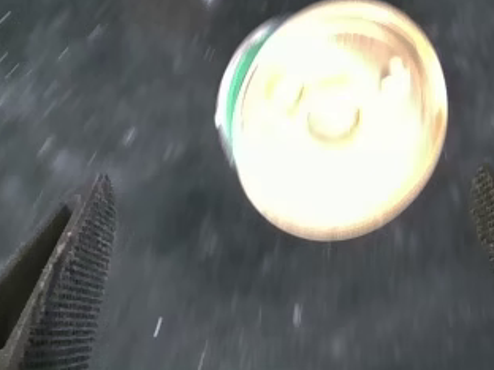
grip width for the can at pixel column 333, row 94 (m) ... 0.067
